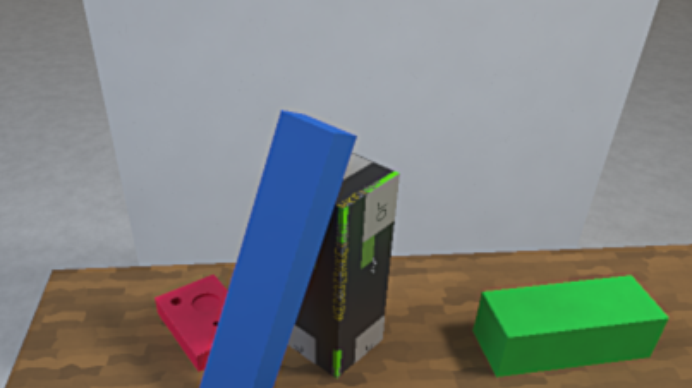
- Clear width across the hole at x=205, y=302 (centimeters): 2.6
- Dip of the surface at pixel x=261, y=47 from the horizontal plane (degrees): 90
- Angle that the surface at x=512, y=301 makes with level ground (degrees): 0
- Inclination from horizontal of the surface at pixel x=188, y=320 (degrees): 1
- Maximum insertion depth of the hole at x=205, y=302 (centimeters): 0.4
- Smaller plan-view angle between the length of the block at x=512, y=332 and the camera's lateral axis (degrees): 12
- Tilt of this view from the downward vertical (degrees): 57
